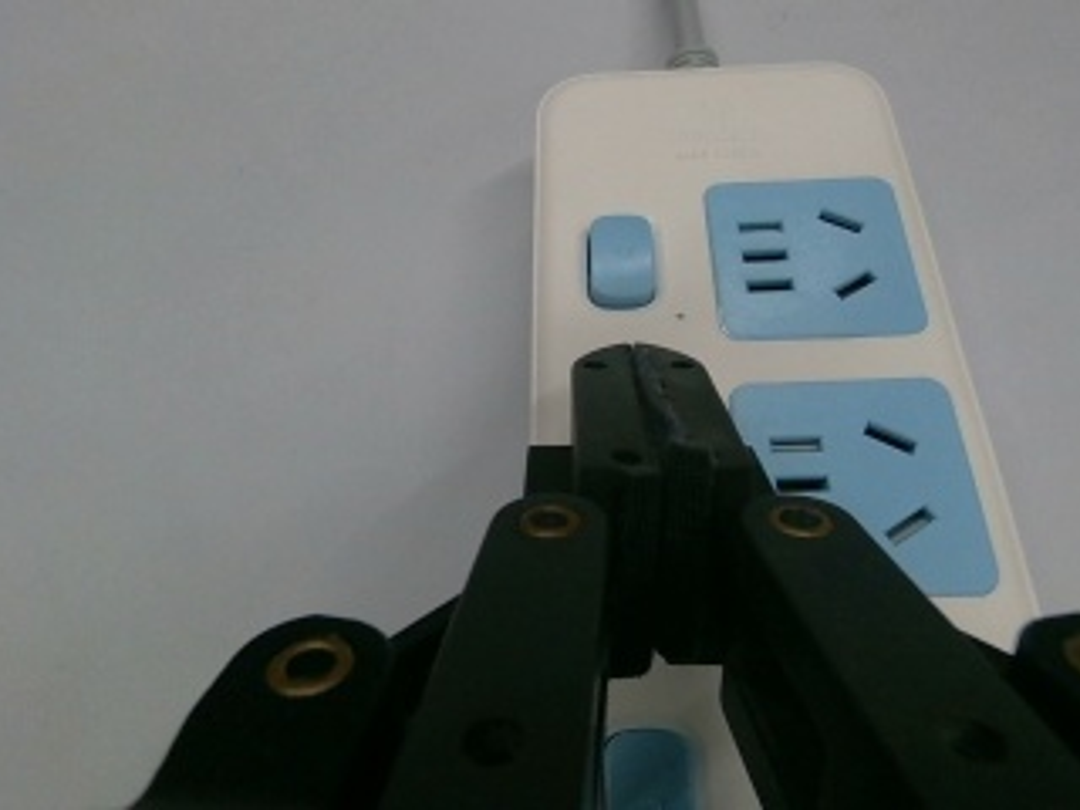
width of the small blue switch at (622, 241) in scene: 1.1 cm
